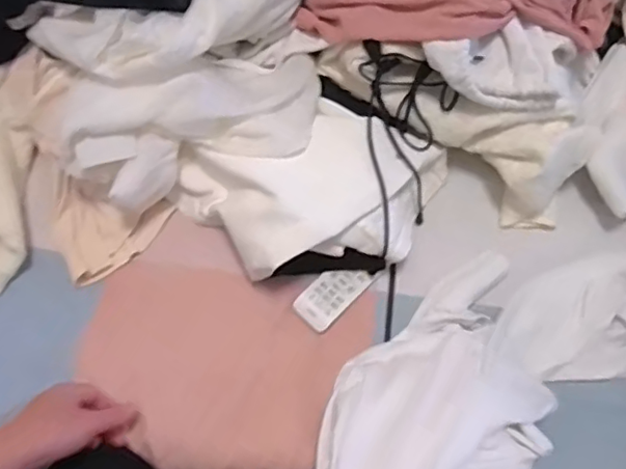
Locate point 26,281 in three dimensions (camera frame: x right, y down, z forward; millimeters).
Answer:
(-324, 53, 655)

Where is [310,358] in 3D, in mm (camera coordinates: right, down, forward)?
(-4, 133, 649)

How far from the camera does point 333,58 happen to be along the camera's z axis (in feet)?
2.188

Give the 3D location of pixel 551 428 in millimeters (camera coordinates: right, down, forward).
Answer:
(286, 232, 751)

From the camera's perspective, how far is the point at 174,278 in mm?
660

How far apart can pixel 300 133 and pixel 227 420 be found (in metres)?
0.313

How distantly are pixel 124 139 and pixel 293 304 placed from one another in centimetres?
25.7

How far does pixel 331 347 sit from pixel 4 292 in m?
0.369

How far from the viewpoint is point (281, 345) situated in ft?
2.141

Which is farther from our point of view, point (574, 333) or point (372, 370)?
point (574, 333)

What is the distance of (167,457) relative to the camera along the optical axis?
1.932 ft

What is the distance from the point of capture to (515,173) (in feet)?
2.222

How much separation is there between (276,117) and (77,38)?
221mm

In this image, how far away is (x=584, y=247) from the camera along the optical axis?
747mm

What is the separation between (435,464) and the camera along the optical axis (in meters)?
0.503

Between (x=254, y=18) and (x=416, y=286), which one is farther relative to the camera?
(x=416, y=286)

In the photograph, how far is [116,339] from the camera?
624mm

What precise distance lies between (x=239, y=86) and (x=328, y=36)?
4.48 inches

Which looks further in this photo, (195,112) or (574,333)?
(574,333)

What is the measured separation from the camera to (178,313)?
2.116 feet

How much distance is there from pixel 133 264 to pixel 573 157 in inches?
20.08
